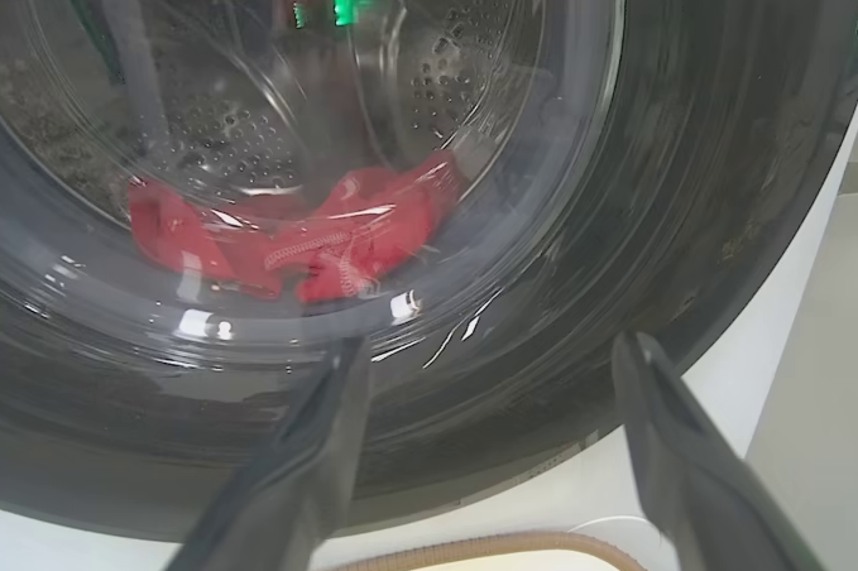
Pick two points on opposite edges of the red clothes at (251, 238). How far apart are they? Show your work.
True span ≈ 16.9 cm
Edge pixels: (142, 249), (440, 221)
Span in pixels = √((440 − 142)² + (249 − 221)²) = 299 px
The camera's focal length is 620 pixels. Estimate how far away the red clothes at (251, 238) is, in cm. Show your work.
Distance = focal length × true span ÷ span in pixels = 620 × 16.9 ÷ 299 = 35.0 cm
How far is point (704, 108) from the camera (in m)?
0.262
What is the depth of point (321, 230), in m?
0.361
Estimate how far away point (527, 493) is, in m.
0.426
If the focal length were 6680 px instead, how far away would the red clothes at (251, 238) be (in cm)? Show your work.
Distance = focal length × true span ÷ span in pixels = 6680 × 16.9 ÷ 299 = 377.6 cm
